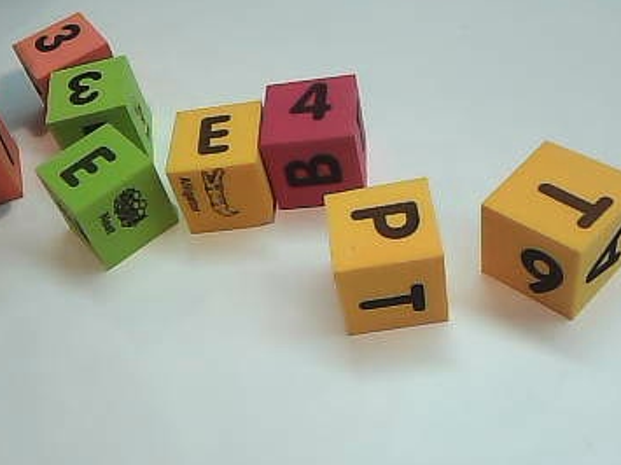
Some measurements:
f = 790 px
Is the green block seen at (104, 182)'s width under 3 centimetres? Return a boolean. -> False
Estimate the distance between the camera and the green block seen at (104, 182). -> Approximately 42.9 centimetres
